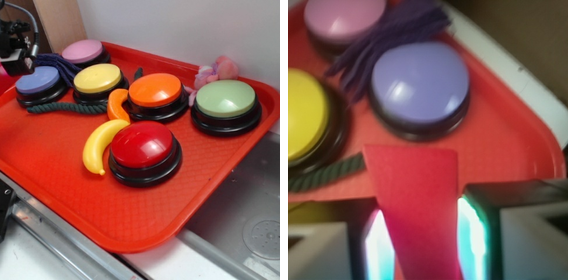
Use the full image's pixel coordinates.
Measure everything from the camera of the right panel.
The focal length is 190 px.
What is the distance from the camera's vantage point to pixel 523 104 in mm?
160

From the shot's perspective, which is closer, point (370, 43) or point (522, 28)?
point (370, 43)

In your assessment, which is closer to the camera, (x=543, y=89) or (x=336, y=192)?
(x=336, y=192)

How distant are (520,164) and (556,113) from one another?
6.7 centimetres

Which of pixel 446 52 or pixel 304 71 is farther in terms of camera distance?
pixel 304 71

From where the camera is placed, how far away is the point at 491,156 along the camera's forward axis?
0.17m

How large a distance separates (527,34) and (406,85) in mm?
133

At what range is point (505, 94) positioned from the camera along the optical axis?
0.16 meters

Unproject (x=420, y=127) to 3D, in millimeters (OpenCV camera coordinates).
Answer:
(-5, -9, 140)

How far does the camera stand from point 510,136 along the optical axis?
17.1 centimetres

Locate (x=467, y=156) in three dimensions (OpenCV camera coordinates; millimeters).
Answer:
(33, 14, 164)

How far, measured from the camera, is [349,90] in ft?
0.50

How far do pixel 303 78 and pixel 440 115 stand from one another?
0.10 metres

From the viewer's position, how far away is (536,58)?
18.5 cm

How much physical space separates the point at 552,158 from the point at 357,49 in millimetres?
174

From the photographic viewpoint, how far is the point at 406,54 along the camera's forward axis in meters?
0.14

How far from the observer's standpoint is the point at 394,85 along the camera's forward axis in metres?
0.13
